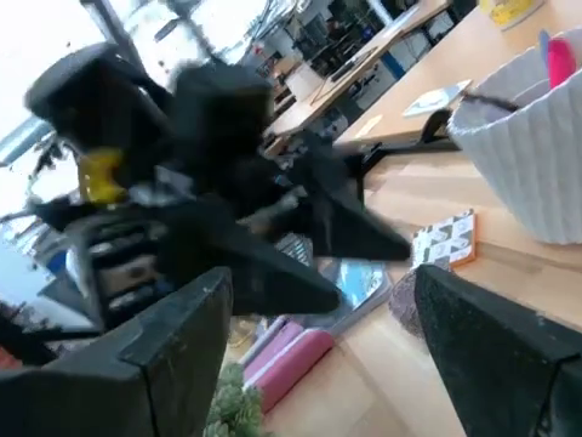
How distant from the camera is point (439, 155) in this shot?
1.921 feet

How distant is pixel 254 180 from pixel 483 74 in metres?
0.666

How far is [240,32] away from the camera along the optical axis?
465.1cm

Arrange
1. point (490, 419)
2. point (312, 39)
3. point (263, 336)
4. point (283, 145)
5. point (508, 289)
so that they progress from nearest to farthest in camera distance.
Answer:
point (490, 419)
point (508, 289)
point (263, 336)
point (283, 145)
point (312, 39)

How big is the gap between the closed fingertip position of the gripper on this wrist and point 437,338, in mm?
31

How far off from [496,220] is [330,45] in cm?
479.1

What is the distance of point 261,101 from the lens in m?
0.221

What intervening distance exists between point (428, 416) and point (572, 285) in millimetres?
132

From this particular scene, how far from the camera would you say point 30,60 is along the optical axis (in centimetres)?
373.8

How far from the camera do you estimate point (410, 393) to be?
29.4 cm

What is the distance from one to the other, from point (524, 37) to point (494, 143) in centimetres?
60.9

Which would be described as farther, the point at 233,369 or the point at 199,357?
the point at 233,369

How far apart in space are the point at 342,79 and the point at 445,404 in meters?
1.997

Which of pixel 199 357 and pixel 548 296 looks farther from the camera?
pixel 548 296

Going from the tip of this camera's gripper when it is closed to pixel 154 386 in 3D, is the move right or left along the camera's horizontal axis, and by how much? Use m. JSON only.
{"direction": "left", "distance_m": 0.031}

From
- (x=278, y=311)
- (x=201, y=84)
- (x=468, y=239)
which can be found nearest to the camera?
(x=278, y=311)

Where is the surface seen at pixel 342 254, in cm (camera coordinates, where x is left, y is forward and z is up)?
(-2.9, 22.2, -2.0)

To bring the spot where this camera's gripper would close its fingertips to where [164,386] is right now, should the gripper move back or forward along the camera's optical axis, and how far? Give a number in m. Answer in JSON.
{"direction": "back", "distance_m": 0.046}

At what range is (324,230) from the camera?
22.7cm

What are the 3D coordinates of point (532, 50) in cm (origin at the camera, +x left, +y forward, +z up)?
(-19.0, 30.5, 13.2)

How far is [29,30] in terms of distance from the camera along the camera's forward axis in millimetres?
3545

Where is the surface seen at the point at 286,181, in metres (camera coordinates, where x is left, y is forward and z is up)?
(0.002, 0.236, 0.022)

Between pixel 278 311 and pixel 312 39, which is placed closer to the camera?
pixel 278 311

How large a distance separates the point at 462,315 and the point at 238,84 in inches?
6.57

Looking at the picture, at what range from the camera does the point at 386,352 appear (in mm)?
348

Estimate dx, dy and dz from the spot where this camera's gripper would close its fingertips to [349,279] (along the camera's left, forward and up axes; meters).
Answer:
(-0.060, 0.366, -0.056)

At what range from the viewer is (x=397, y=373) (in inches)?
12.61
